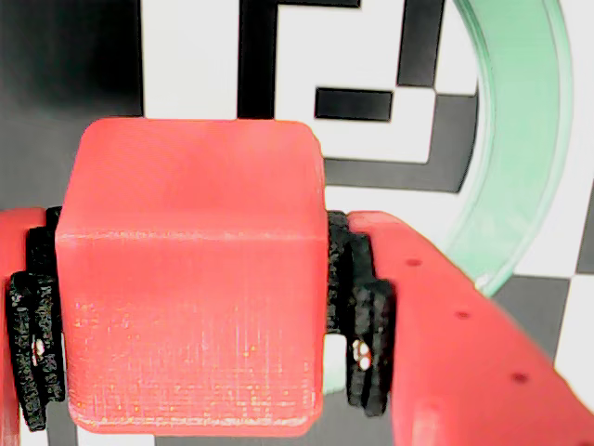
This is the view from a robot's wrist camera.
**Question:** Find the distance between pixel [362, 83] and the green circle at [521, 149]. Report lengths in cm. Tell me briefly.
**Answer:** About 1.5 centimetres, straight-line.

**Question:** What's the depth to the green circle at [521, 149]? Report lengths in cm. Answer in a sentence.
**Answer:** The camera is 5.1 centimetres from the green circle at [521, 149].

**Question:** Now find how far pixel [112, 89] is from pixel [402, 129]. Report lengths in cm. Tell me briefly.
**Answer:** Just about 2.5 centimetres.

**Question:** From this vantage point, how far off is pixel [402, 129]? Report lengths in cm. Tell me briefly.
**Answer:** 5.1 centimetres from the camera.

